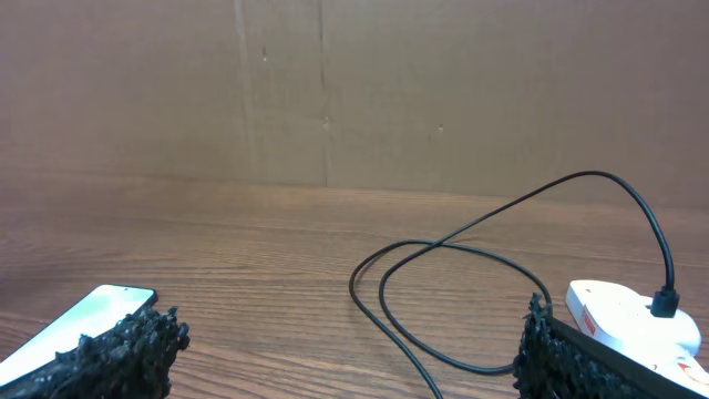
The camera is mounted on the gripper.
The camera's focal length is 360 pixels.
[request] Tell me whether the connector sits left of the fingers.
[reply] No.
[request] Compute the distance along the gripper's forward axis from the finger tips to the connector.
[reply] 0.138 metres.
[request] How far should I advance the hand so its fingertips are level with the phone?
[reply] 0.222 metres.
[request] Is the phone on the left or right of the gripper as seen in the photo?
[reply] Left.
